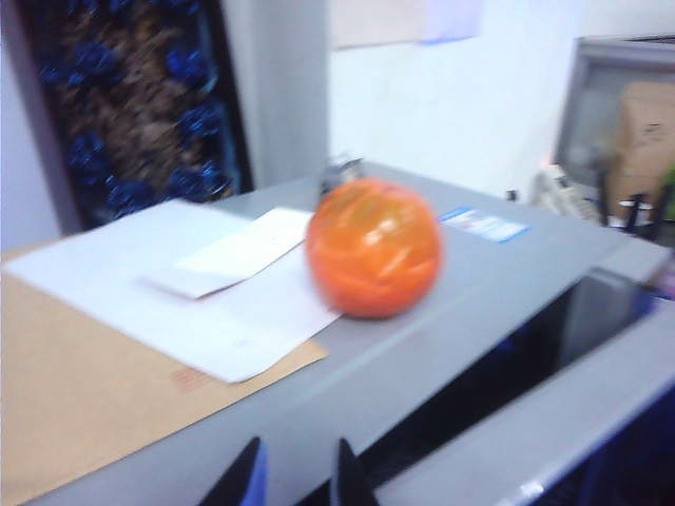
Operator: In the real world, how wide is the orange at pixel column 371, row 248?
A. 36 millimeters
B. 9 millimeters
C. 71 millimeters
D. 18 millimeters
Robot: C. 71 millimeters
